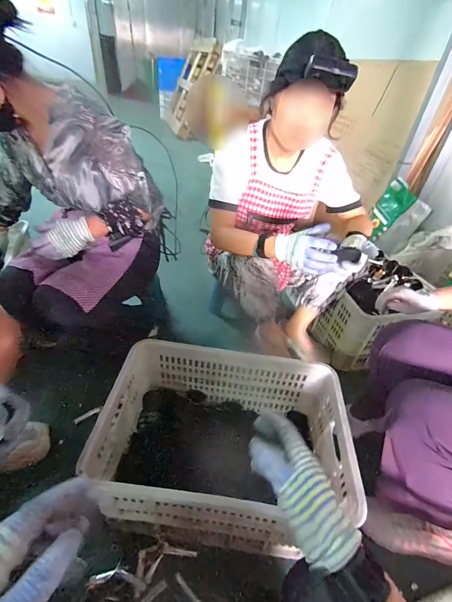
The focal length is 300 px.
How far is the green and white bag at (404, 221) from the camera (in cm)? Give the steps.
Endpoints: (414, 194), (374, 244)
True span: about 29.2 cm
Span in pixels = sqrt((414 - 374)^2 + (244 - 194)^2) = 64 px
Distance from the camera = focal length * true span / span in pixels = 300 * 29.2 / 64 = 136.9 cm
